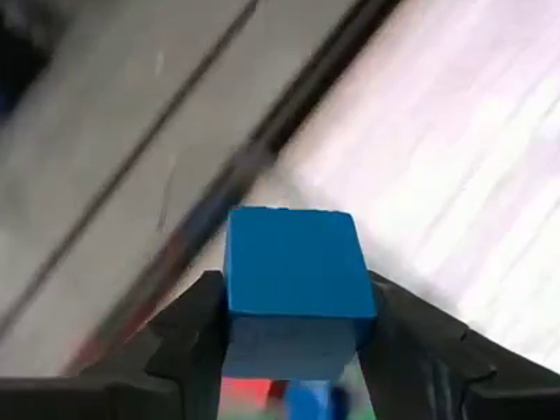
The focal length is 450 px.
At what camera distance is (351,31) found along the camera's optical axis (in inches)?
13.30

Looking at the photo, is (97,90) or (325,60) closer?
(325,60)

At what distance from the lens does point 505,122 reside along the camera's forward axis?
27.4 cm

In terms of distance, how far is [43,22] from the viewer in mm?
2411

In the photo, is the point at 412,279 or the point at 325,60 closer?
the point at 412,279

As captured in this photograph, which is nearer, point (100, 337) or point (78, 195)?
point (100, 337)

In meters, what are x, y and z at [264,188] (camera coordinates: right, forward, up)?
(-0.012, 0.326, 0.015)

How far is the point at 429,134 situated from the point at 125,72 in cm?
201.2

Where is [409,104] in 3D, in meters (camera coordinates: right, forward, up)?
(0.085, 0.306, 0.070)

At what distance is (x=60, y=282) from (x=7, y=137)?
1.135m

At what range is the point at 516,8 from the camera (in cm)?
30.4

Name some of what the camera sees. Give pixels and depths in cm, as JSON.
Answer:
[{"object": "blue block", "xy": [296, 278], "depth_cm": 9.1}]

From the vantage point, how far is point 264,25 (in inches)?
68.83

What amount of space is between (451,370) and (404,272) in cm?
20.1

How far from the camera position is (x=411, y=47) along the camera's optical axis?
0.326 metres

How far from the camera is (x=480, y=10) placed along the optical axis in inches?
12.41

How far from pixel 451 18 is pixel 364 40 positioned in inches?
2.33

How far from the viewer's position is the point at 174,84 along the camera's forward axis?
71.84 inches
